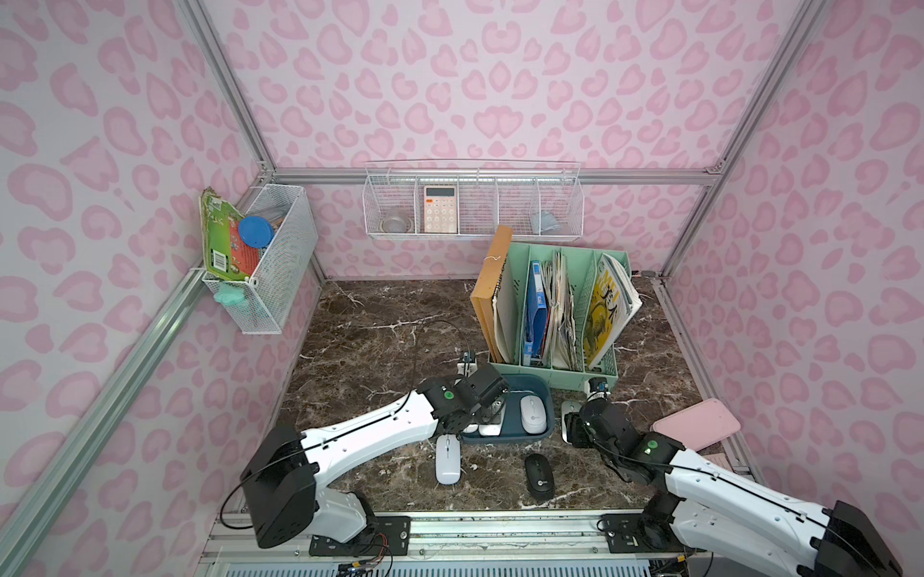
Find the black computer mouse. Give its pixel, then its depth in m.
(540, 480), 0.794 m
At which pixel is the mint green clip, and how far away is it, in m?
(228, 294), 0.642 m
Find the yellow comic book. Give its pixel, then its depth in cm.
(615, 299), 85.5 cm
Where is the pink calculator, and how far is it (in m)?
(440, 208), 0.959 m
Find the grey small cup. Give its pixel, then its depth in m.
(548, 222), 1.022 m
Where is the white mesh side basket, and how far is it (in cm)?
(263, 303), 73.7 cm
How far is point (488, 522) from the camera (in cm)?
77.8
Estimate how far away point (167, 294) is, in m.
0.664
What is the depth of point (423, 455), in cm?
85.7
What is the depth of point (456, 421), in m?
0.557
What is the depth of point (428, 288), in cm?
121.1
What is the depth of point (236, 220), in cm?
77.3
